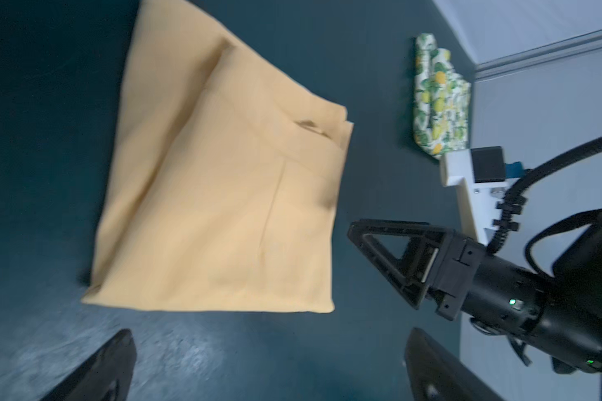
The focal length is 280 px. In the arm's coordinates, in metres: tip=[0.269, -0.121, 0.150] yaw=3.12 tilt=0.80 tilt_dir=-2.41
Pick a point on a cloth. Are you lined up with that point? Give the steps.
Cloth: at (217, 220)
Where the gripper would land if it went straight down: (156, 275)
Offset right in the image: about 0.050 m
Offset up in the image: about 0.035 m
Image right, in the arm's axes = (cos(yaw), sin(yaw)) = (cos(3.12), sin(3.12)) = (-1.000, 0.022)
Image up, in the arm's axes = (-sin(yaw), cos(yaw)) = (-0.022, -1.000)
Move = offset right * image right + offset up * image up = 0.050 * (-1.000, 0.022) + 0.035 * (-0.022, -1.000) = (-0.051, -0.034) m
Target = tip + move = (0.269, -0.121) + (-0.051, -0.034) = (0.218, -0.155) m
Length of the move = sqrt((-0.051)^2 + (-0.034)^2) = 0.061 m
Lined up (within 0.02 m)? 0.061 >= 0.02, so no
